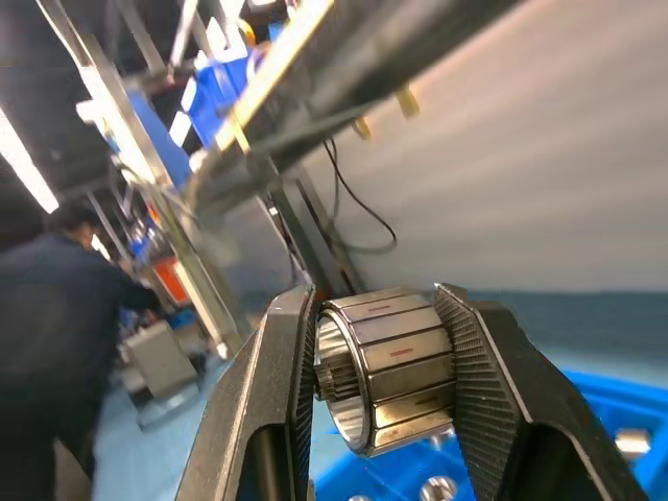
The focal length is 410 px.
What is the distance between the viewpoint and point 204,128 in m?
0.660

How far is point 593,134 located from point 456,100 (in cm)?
20.3

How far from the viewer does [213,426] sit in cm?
6.0

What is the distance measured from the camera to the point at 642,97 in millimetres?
428

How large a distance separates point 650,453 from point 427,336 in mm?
282

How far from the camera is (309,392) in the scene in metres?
0.075

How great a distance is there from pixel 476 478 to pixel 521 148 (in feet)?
1.906

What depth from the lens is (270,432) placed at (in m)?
0.060

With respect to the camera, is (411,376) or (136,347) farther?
(136,347)

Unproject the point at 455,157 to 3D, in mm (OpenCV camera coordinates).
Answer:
(209, -153, 671)

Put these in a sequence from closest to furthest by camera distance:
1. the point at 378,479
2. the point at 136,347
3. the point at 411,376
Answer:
1. the point at 411,376
2. the point at 378,479
3. the point at 136,347

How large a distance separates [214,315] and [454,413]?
0.959 metres

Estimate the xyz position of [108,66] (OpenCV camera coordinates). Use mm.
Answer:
(-456, -383, 845)

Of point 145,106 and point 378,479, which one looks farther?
point 145,106

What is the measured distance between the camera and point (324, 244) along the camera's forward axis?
3.617ft

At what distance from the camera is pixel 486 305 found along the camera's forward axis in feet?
0.268

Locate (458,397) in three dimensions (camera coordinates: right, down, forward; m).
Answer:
(0.026, 0.029, 0.082)

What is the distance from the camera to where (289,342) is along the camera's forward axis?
72 millimetres

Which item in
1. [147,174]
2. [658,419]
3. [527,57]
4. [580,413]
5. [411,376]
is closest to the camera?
[580,413]

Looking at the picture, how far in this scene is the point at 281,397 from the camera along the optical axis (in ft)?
0.207

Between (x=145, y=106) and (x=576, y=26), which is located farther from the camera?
(x=145, y=106)

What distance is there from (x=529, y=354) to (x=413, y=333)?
23 mm

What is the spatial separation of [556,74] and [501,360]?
0.538 m
